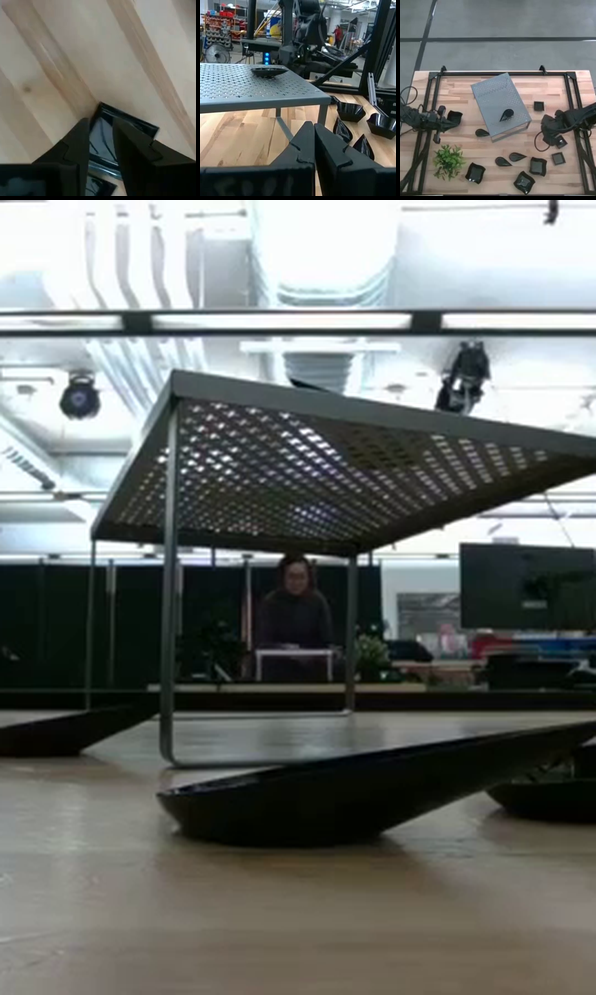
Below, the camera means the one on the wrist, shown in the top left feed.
**Is the square black plate @ (x=103, y=136) inside 100 mm of the manipulator's finger tips? Yes or no?**
yes

